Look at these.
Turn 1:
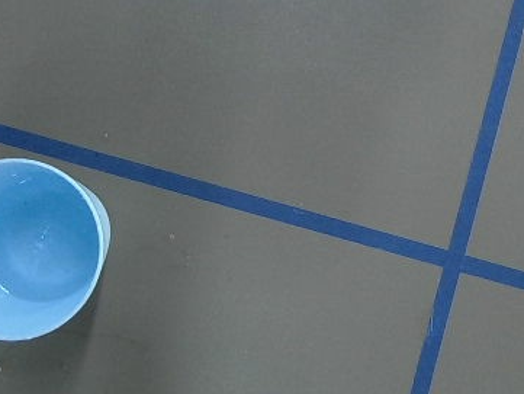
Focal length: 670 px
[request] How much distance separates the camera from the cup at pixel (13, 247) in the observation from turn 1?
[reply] about 35.9 cm
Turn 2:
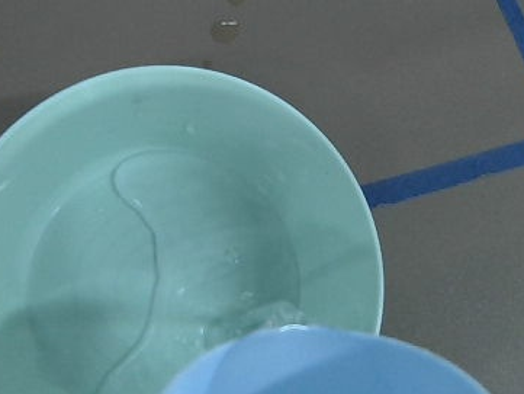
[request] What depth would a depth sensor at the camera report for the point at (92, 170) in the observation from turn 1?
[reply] about 37.4 cm
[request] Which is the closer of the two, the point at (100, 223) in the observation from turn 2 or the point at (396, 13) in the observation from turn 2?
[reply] the point at (100, 223) in the observation from turn 2
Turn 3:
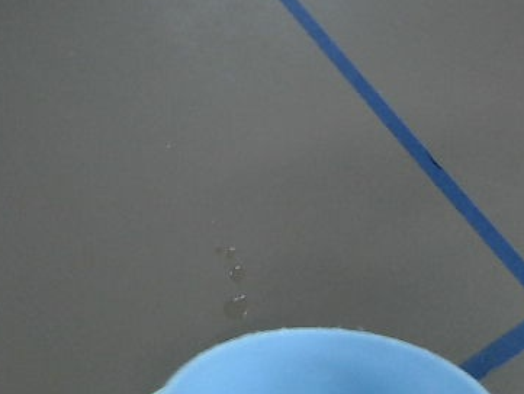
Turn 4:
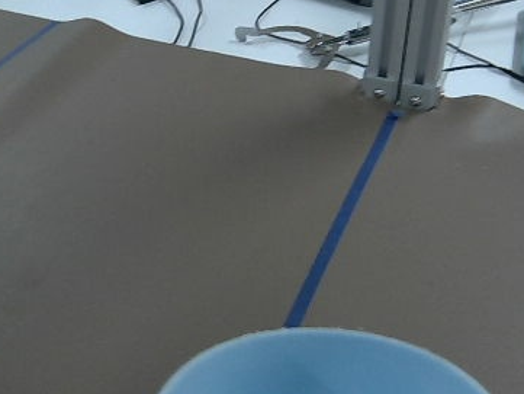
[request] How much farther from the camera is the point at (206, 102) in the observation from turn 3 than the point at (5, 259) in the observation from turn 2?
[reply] 19.5 cm
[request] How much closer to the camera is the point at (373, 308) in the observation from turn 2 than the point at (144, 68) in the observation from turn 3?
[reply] 20.6 cm
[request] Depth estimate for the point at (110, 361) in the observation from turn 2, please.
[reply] about 21.5 cm
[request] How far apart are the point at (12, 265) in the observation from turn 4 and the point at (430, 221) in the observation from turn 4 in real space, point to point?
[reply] about 30.2 cm
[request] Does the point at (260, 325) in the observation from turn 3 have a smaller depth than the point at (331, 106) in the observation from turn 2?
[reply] no
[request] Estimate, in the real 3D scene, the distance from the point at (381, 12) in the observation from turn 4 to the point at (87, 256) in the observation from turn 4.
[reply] about 31.1 cm
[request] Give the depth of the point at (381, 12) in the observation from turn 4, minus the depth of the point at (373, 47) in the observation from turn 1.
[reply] 17.6 cm
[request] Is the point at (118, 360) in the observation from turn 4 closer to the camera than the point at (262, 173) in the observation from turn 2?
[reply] no
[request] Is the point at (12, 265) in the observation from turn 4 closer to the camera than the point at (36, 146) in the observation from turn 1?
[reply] no
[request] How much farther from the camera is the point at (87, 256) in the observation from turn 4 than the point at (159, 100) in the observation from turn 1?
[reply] 10.6 cm
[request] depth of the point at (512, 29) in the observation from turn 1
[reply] about 39.0 cm
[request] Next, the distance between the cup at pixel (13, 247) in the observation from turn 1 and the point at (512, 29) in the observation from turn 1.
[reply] about 30.9 cm
